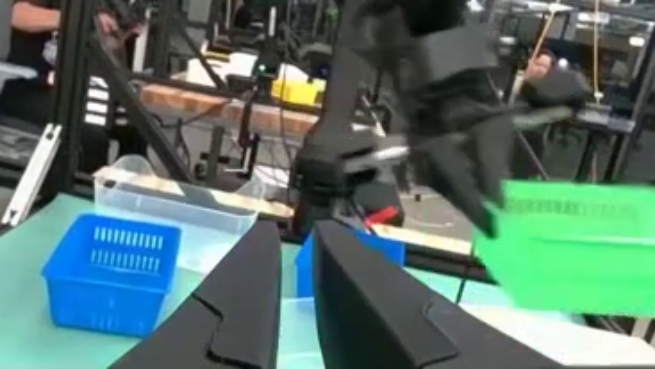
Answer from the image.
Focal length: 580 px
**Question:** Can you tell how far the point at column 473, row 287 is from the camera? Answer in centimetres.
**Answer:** Its depth is about 77.3 cm.

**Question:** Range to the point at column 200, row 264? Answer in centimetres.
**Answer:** Depth: 65.9 cm.

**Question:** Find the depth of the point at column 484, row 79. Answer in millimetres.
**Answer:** I'd estimate 420 mm.

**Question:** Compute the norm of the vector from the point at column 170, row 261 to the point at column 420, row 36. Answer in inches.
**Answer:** It's about 13.3 in.

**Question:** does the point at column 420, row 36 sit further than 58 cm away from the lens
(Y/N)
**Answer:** N.

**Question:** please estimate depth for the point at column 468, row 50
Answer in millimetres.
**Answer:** I'd say 416 mm.

